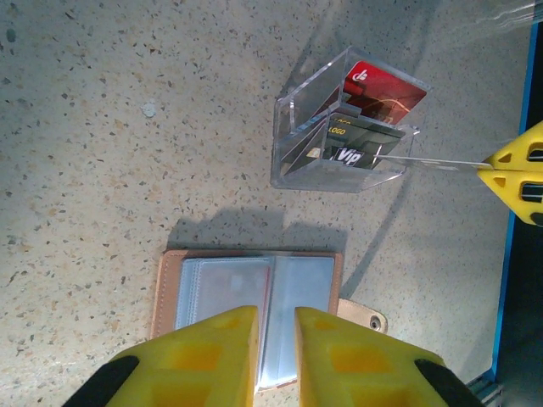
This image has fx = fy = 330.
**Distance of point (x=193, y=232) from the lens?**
About 0.204 meters

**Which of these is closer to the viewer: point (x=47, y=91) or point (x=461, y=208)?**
Point (x=47, y=91)

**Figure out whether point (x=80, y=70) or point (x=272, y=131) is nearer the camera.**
Point (x=80, y=70)

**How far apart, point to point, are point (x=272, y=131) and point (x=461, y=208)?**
About 0.346 meters

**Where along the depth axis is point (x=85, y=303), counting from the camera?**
About 0.168 meters

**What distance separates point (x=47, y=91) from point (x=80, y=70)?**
About 0.018 meters

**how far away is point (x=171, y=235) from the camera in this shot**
About 0.195 meters

